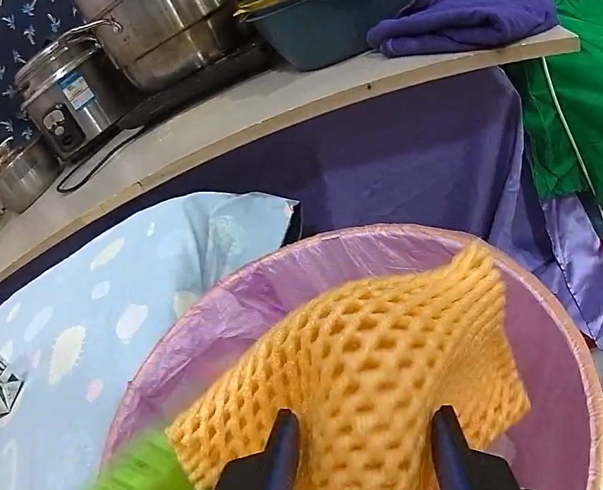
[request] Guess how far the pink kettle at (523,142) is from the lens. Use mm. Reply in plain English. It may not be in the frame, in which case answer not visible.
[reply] not visible
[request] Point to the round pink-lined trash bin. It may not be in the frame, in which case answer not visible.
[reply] (592,405)
